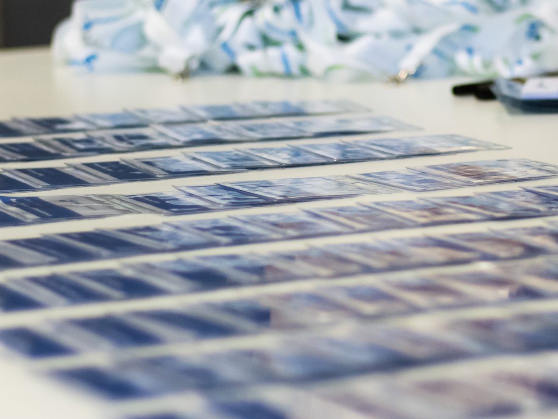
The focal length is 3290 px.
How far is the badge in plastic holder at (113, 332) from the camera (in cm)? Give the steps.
Edge pixels: (50, 334), (173, 320)
Actual span ≈ 7.1 cm
Span in the image = √((173 − 50)² + (334 − 320)²) = 124 px
Distance = focal length × actual span / span in the image = 3290 × 7.1 / 124 = 188.4 cm
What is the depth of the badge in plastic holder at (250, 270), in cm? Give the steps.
Edge pixels: (203, 280), (303, 273)
Actual span ≈ 6.1 cm
Span in the image = √((303 − 203)² + (280 − 273)²) = 100 px
Distance = focal length × actual span / span in the image = 3290 × 6.1 / 100 = 200.7 cm
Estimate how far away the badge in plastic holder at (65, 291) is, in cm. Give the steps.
Edge pixels: (8, 307), (110, 296)
Actual span ≈ 6.1 cm
Span in the image = √((110 − 8)² + (307 − 296)²) = 103 px
Distance = focal length × actual span / span in the image = 3290 × 6.1 / 103 = 194.8 cm
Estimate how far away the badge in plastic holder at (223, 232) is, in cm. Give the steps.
Edge pixels: (191, 232), (265, 226)
Actual span ≈ 4.6 cm
Span in the image = √((265 − 191)² + (232 − 226)²) = 74 px
Distance = focal length × actual span / span in the image = 3290 × 4.6 / 74 = 204.5 cm
